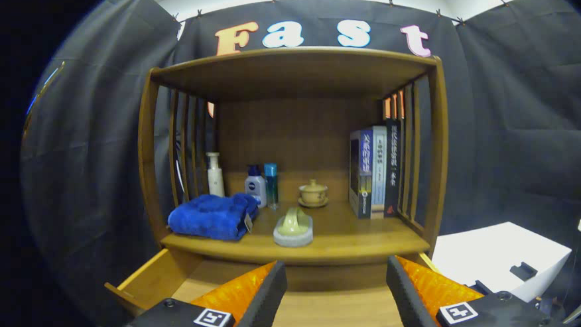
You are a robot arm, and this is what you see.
Q1. What's the camera depth reading for the saucer at <308, 205>? Answer in cm. Return JSON.
A1. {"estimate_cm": 60.7}

Q2. Work out how far the saucer at <308, 205> is from the countertop at <355, 240>. Answer in cm. Return JSON.
A2. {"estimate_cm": 24.7}

Q3. Check if the white box at <498, 257> is closer to camera than the spot at pixel <298, 313>. Return JSON.
A3. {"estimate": false}

Q4. what depth is the folded blue towel at <211, 215> at
Answer in cm. Return JSON.
A4. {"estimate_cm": 39.6}

Q5. camera to the white pump bottle at <214, 174> distance pls
Answer in cm. Return JSON.
A5. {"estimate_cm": 61.9}

